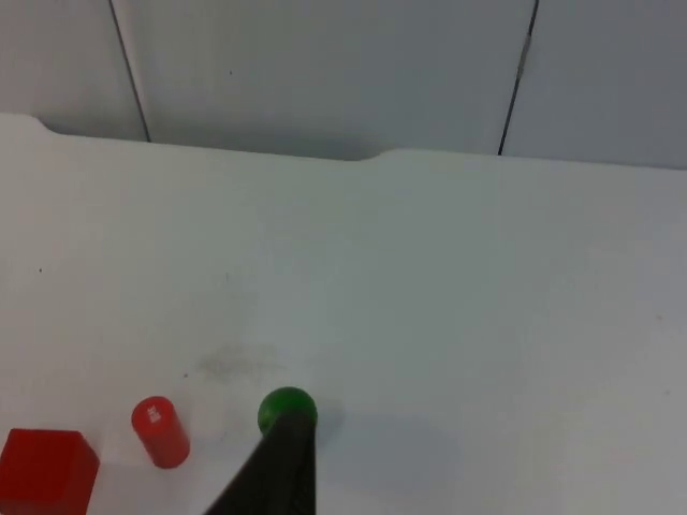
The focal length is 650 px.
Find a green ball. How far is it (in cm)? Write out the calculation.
Location: (287, 399)
Edge pixels: (258, 413), (313, 402)
Span in pixels = √((313 - 258)² + (413 - 402)²) = 56 px
Real span ≈ 4.2 cm
Distance from the camera = focal length · real span / span in pixels = 650 · 4.2 / 56 = 48.8 cm
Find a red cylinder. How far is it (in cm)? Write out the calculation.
Location: (156, 423)
Edge pixels: (142, 440), (180, 424)
Span in pixels = √((180 - 142)² + (440 - 424)²) = 41 px
Real span ≈ 2.8 cm
Distance from the camera = focal length · real span / span in pixels = 650 · 2.8 / 41 = 44.4 cm
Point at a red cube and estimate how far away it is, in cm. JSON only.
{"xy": [48, 467], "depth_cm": 43.5}
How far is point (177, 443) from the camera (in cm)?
47.1
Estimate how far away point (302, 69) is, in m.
0.669
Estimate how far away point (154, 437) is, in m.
0.447
